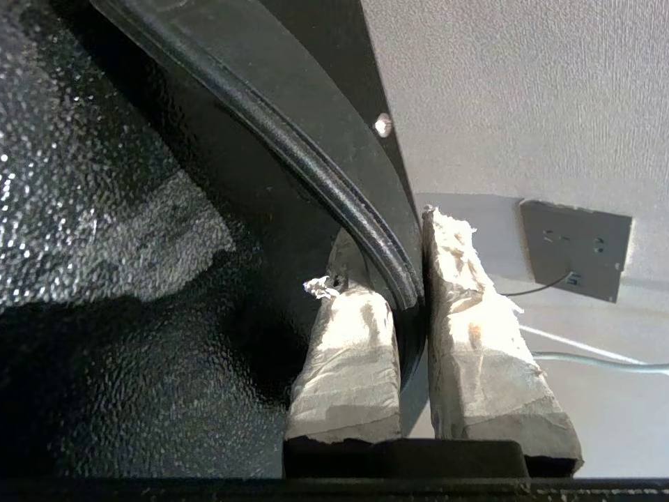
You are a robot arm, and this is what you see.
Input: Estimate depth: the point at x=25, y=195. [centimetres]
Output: 10.0 centimetres
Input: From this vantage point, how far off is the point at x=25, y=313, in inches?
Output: 3.7 inches
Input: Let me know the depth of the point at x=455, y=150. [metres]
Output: 0.384 metres
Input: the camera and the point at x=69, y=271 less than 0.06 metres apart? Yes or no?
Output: No
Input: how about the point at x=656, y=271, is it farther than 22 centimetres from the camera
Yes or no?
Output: Yes
